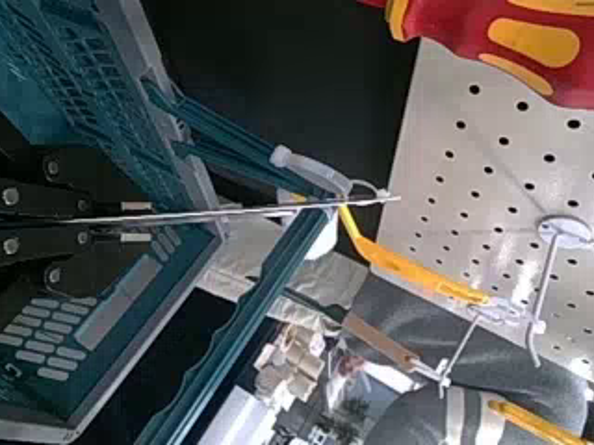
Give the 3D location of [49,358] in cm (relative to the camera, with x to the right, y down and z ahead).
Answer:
(-19.5, 10.8, 32.2)

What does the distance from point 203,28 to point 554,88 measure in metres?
0.303

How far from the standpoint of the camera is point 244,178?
53.8 cm

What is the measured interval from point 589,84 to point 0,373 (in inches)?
15.96

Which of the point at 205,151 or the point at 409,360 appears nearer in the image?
the point at 205,151

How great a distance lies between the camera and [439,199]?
33.1 centimetres

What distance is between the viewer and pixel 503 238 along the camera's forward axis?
32.2 centimetres

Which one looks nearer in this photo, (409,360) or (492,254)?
(492,254)

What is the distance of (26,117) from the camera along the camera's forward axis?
34.1 cm

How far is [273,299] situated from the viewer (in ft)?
0.622

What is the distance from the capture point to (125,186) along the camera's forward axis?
13.4 cm

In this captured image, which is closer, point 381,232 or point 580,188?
point 580,188

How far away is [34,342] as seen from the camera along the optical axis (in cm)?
32.8

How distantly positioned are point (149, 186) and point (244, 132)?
172 mm

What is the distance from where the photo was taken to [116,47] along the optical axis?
0.216 meters

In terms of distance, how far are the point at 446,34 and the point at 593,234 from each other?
0.723 feet

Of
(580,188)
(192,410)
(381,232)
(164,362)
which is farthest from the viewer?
(164,362)

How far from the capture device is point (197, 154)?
10.27 inches

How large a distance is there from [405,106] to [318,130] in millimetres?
100

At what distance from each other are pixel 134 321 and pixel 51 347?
0.065 m

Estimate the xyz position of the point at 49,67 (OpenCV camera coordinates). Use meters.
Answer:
(-0.174, -0.109, 0.291)

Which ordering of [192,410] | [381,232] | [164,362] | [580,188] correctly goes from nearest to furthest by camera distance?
[192,410], [580,188], [381,232], [164,362]

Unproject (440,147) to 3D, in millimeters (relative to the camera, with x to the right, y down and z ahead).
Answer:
(104, -54, 287)
